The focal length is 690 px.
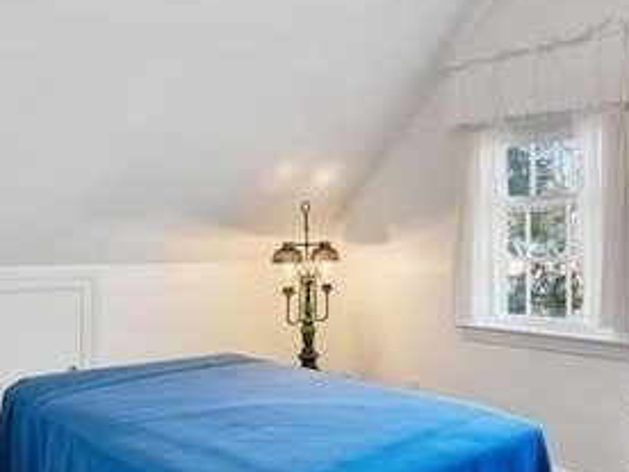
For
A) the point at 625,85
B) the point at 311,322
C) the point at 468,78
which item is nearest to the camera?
the point at 625,85

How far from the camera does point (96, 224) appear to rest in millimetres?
3590

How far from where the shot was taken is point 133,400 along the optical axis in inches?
106

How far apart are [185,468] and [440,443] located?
0.74m

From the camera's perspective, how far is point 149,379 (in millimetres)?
3040

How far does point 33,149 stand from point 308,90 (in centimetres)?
122

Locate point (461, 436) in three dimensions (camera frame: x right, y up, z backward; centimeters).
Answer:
(47, -64, -216)

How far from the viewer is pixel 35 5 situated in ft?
8.50

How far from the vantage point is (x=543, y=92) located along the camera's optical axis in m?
3.02

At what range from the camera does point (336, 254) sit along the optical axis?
13.3ft

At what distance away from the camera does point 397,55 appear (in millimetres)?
3490

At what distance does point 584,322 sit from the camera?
298 centimetres

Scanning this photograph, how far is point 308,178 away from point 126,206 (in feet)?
3.23

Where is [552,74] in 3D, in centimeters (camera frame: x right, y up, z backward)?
(108, 73, -298)

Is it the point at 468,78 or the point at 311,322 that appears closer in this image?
the point at 468,78

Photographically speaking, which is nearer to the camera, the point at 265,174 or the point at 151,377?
the point at 151,377

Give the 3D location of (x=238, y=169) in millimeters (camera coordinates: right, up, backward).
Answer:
(-368, 342, -3707)

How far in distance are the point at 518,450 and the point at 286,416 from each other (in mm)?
795

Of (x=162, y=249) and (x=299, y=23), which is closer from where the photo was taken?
(x=299, y=23)

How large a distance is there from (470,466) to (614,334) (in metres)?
1.11

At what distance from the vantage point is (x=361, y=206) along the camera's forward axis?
4.26m

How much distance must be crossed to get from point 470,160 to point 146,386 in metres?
1.82

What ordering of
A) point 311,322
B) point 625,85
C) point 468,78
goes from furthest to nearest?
1. point 311,322
2. point 468,78
3. point 625,85
